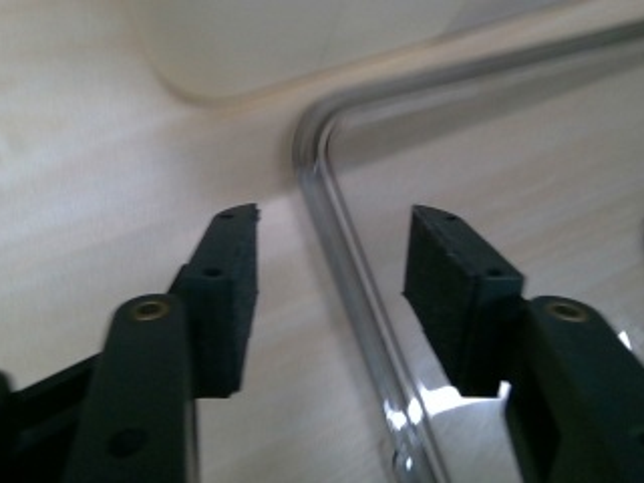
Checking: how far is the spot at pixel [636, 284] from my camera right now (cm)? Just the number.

18.3

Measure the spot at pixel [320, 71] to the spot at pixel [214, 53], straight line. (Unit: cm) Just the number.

4.9

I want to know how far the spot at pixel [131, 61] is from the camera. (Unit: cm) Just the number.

16.4

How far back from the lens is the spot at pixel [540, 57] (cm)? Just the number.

20.0

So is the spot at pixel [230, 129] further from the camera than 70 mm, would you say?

yes

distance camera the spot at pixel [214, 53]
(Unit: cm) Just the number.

14.3

